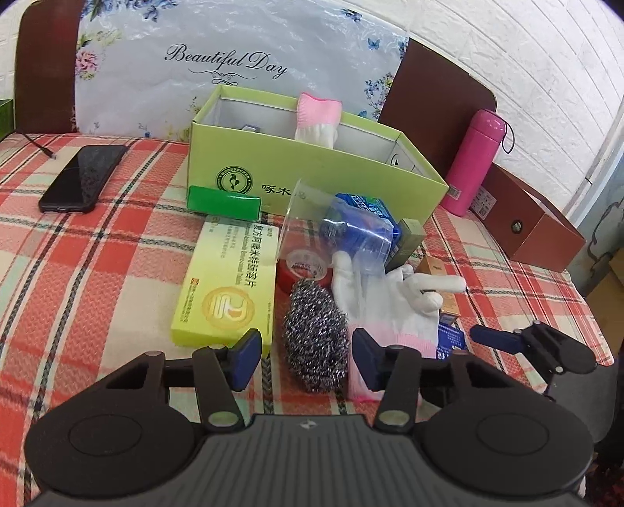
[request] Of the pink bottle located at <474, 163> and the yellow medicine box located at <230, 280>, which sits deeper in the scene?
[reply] Of the two, the pink bottle located at <474, 163> and the yellow medicine box located at <230, 280>, the farther is the pink bottle.
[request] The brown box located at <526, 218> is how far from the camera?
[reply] The brown box located at <526, 218> lies at roughly 38.8cm from the camera.
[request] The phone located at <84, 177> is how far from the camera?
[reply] The distance between the lens and the phone located at <84, 177> is 24.4cm.
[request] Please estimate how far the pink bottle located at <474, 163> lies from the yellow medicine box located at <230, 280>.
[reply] Measured in 3D, the distance from the pink bottle located at <474, 163> to the yellow medicine box located at <230, 280> is 43.3cm.
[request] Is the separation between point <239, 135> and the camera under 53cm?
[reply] Yep.
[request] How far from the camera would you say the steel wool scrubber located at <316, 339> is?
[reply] The estimated depth of the steel wool scrubber located at <316, 339> from the camera is 17.8cm.
